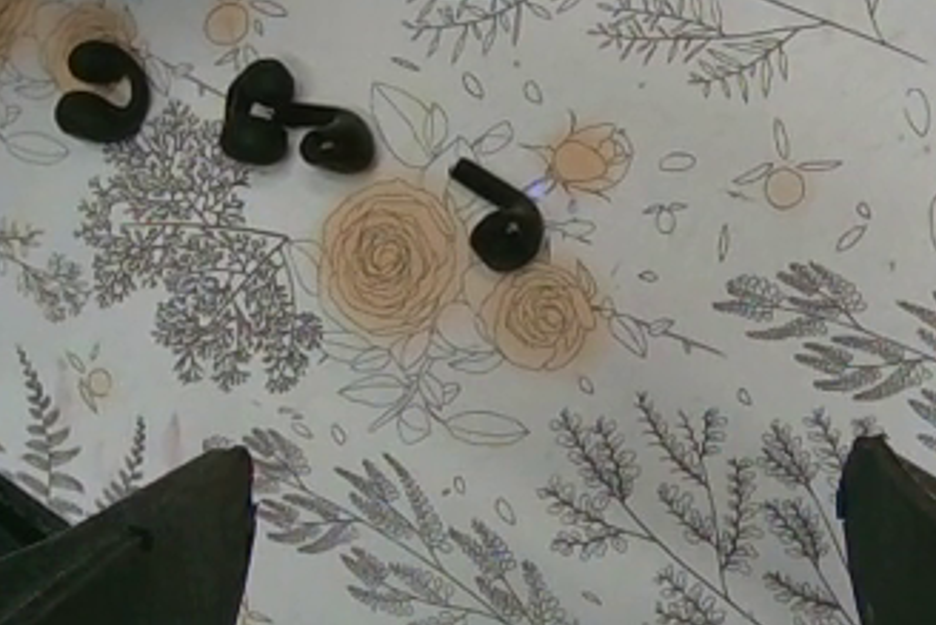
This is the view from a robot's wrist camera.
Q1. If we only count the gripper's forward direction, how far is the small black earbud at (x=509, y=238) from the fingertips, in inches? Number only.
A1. 4.1

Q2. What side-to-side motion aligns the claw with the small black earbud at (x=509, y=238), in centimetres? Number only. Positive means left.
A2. 1.0

